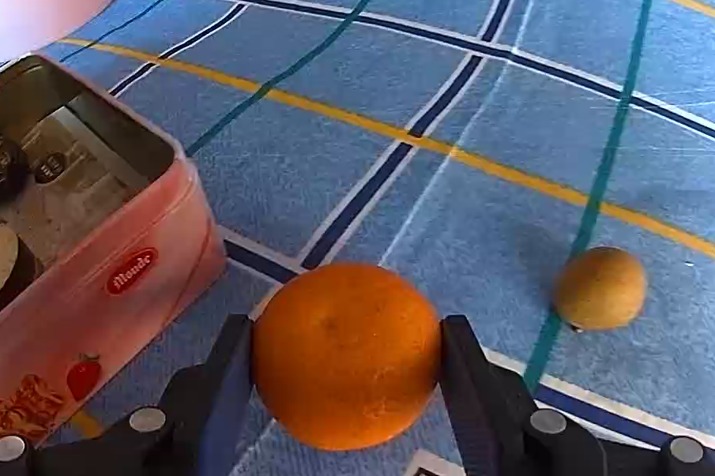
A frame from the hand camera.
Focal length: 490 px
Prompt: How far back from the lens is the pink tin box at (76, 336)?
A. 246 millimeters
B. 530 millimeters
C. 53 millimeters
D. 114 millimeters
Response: D. 114 millimeters

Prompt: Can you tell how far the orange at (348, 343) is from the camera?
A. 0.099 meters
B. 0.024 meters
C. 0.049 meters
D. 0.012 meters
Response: A. 0.099 meters

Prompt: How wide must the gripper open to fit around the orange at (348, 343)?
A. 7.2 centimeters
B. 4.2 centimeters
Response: B. 4.2 centimeters

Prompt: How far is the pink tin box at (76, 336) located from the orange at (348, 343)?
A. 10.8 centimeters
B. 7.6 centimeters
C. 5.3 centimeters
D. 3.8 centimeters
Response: B. 7.6 centimeters

